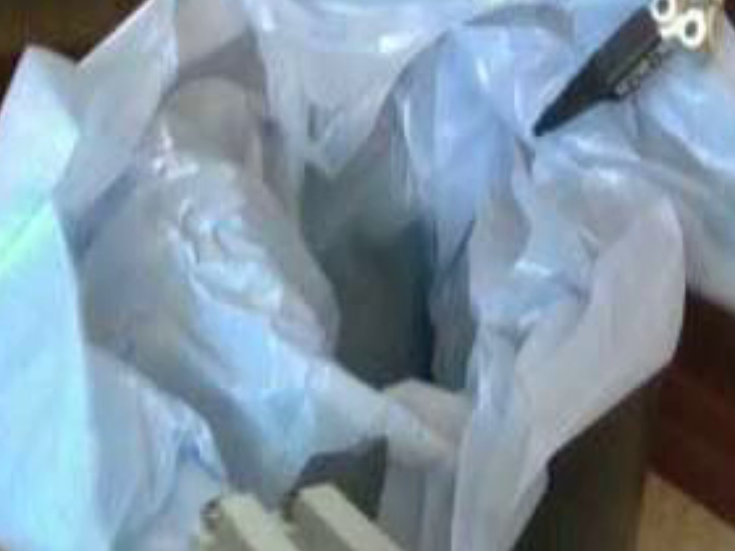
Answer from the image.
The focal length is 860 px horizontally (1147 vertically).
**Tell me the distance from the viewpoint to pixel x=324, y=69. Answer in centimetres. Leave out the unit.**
37.0

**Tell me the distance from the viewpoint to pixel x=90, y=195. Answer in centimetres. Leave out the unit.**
25.3

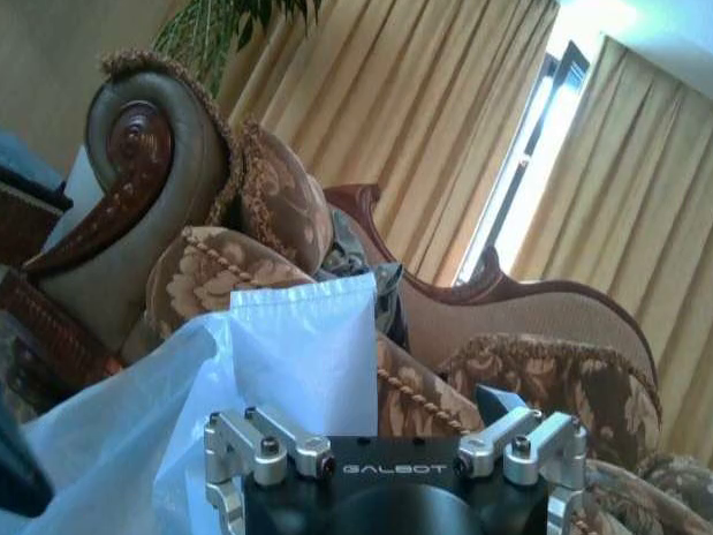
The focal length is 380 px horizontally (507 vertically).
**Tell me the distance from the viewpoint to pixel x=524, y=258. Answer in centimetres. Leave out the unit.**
224.8

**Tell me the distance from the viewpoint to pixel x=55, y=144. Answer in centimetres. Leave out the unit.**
231.0

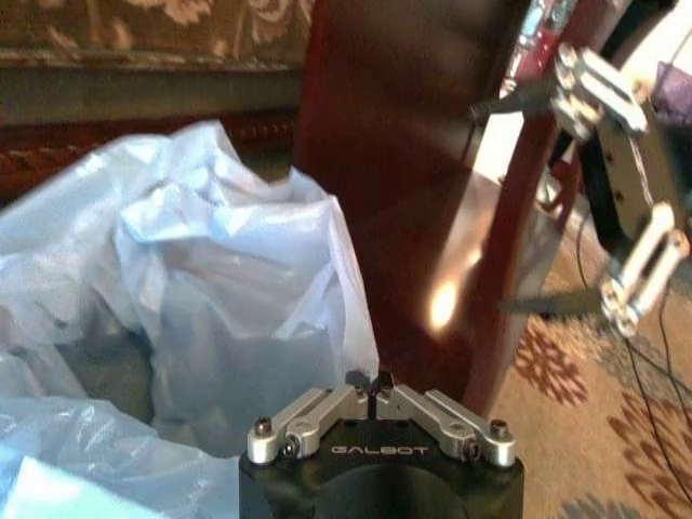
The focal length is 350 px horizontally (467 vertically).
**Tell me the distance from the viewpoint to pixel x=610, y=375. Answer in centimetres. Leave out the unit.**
93.6

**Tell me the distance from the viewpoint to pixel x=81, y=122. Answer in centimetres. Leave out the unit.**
64.2

